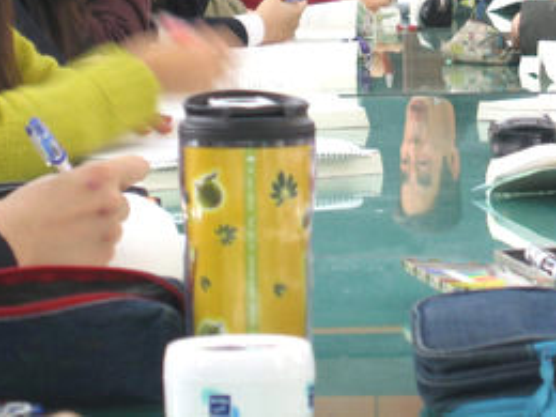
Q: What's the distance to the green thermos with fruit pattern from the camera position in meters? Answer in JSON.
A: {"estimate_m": 1.57}
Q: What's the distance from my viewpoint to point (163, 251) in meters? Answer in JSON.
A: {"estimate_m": 1.89}
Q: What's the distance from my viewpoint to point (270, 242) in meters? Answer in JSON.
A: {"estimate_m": 1.58}
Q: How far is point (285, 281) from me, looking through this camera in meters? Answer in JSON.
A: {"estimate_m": 1.59}
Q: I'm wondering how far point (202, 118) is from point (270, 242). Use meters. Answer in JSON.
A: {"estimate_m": 0.10}
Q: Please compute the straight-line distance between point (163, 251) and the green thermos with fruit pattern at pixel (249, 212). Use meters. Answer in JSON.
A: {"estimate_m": 0.34}
